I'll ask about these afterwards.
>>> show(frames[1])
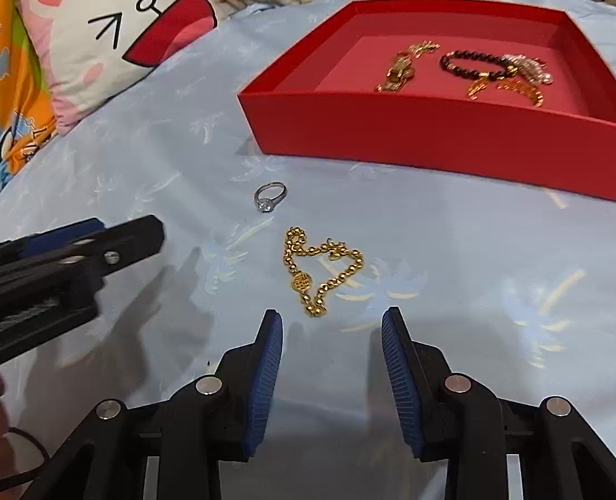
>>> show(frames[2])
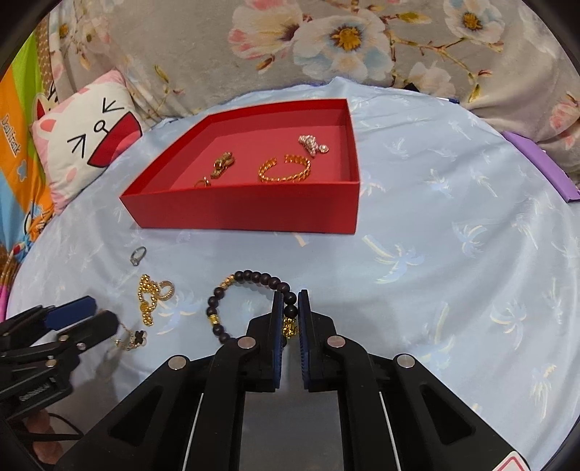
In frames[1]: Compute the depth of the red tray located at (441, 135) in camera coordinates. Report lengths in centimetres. Roughly 16 cm.
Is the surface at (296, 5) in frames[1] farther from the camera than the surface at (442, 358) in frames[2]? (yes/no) Yes.
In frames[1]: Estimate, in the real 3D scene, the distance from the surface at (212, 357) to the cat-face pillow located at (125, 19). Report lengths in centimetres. Roughly 56 cm.
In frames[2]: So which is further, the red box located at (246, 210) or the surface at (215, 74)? The surface at (215, 74).
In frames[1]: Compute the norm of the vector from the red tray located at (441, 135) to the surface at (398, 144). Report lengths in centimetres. Roughly 3 cm.
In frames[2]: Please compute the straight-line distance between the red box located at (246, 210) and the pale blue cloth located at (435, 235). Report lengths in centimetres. Roughly 16 cm.
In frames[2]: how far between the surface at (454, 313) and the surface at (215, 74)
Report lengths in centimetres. Roughly 64 cm.
